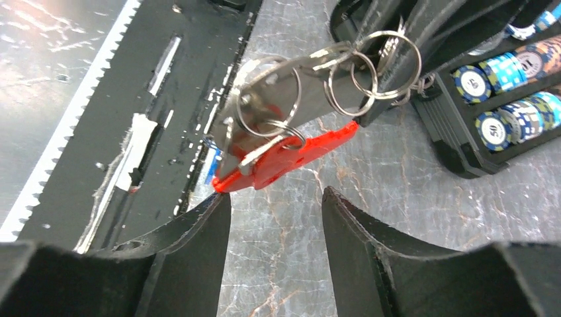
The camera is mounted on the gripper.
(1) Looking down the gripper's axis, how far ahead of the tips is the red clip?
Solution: 1.0 cm forward.
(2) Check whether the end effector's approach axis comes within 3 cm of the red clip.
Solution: Yes.
